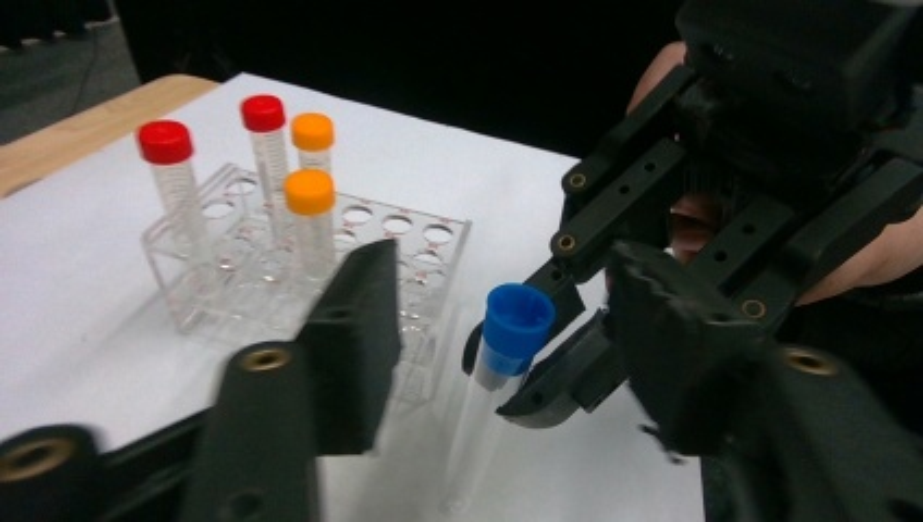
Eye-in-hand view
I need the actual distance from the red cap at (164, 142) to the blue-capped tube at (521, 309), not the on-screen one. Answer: ~176 mm
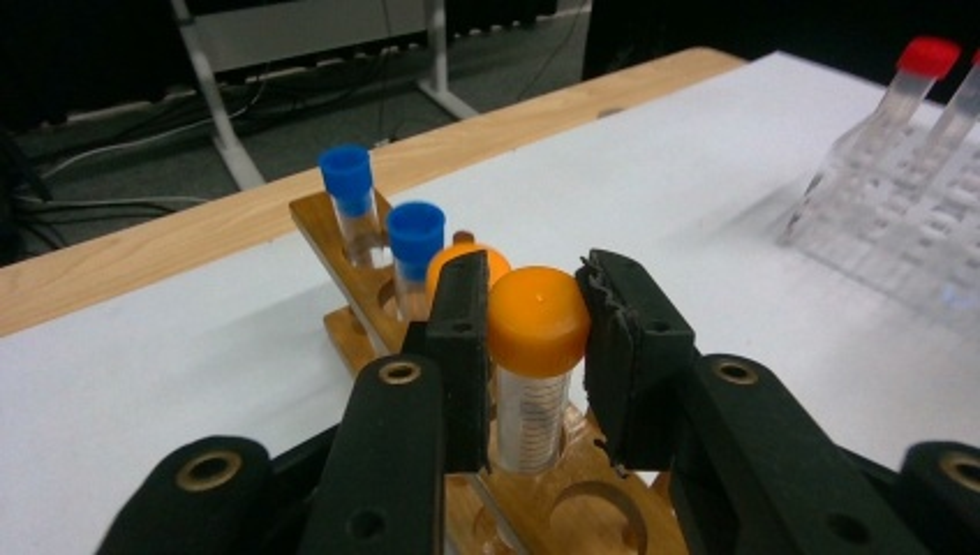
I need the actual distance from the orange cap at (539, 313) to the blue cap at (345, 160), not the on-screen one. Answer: ~103 mm
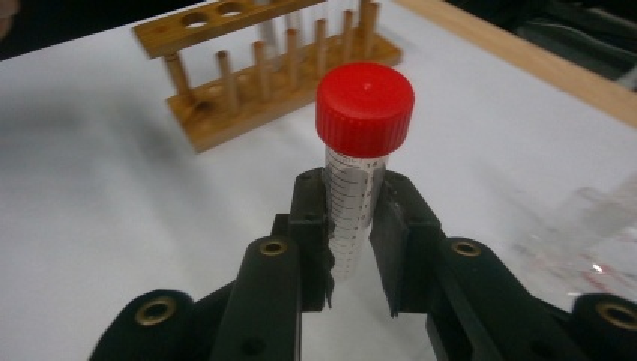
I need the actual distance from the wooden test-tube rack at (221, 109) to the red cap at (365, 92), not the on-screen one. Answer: ~253 mm
